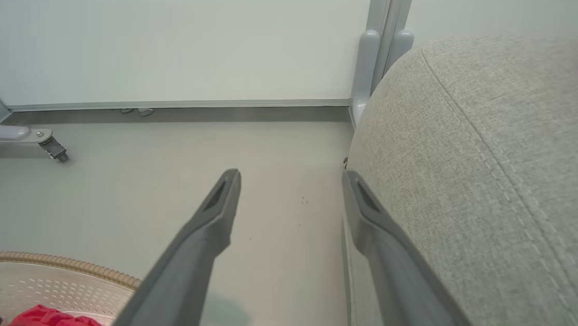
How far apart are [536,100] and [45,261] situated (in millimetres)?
464

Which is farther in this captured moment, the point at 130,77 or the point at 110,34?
the point at 130,77

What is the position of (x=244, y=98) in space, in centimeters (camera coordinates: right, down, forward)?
(-10.7, -15.7, 61.6)

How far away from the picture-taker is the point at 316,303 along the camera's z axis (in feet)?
1.239

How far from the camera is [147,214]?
1.596ft

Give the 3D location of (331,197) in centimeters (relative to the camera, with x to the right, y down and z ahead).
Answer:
(8.3, 6.9, 50.4)

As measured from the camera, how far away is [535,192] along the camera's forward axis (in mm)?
112

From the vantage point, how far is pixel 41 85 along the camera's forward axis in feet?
1.945

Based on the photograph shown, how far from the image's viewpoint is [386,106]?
0.232 metres

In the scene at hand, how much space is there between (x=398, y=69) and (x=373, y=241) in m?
0.219

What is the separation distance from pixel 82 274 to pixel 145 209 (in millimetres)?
229

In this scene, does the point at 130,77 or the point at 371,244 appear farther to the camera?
the point at 130,77

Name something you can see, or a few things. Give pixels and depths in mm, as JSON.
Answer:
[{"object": "grey stand", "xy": [1, 130], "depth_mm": 539}, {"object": "seat", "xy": [495, 177], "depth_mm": 126}, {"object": "pale wall", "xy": [183, 32], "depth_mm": 507}]

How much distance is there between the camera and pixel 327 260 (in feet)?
1.383

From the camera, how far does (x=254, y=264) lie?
1.374 feet

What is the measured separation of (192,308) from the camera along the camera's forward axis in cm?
6.5

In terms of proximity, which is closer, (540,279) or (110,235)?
(540,279)

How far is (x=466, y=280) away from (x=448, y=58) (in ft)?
0.554
